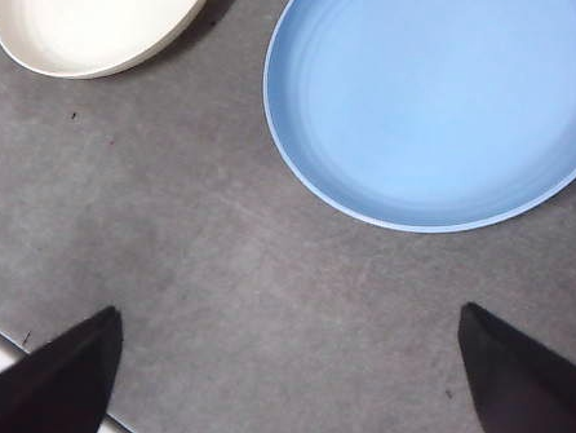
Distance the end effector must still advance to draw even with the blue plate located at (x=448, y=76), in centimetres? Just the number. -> 24.0
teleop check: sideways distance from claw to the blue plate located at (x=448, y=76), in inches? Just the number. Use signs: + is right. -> 3.7
